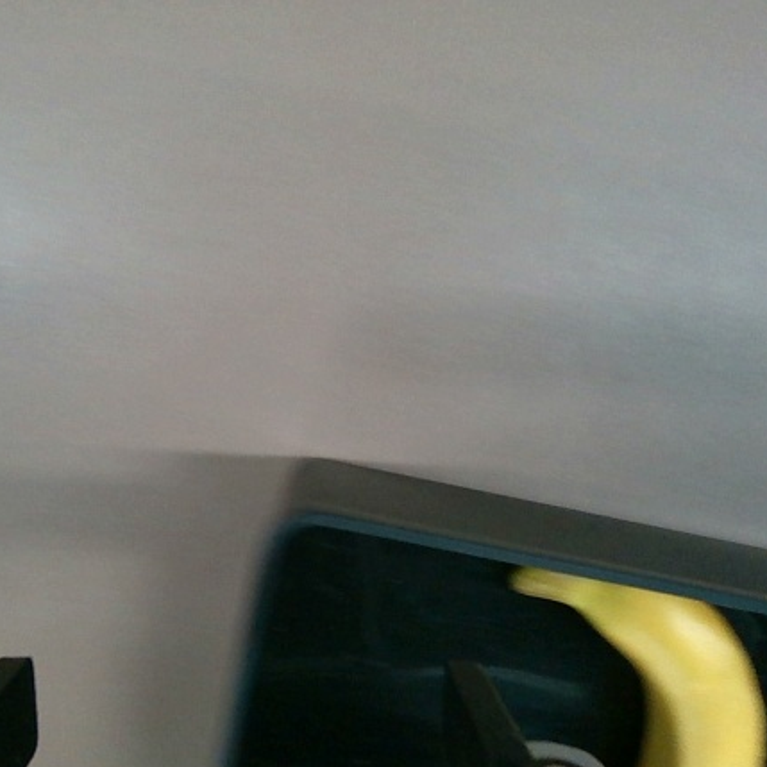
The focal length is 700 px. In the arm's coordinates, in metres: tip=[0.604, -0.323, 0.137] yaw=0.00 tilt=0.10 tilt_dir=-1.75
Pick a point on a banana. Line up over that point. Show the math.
Banana: pixel (703, 737)
Spot straight below the gripper: (264, 519)
Offset right in the picture ≈ 0.178 m
Offset up in the picture ≈ -0.085 m
Picture right, in the arm's axes = (cos(yaw), sin(yaw)) = (cos(0.00), sin(0.00)) = (1.000, 0.000)
Picture up, in the arm's axes = (-sin(yaw), cos(yaw)) = (0.000, 1.000)
Move = offset right · picture right + offset up · picture up = 0.178 · (1.000, 0.000) + (-0.085) · (0.000, 1.000) = (0.178, -0.085) m
Goal = tip + move = (0.604, -0.323) + (0.178, -0.085) = (0.782, -0.408) m
Distance to move = √(0.178² + (-0.085)²) = 0.197 m
Lined up before moving (within 0.02 m)? 0.197 ≥ 0.02, so no
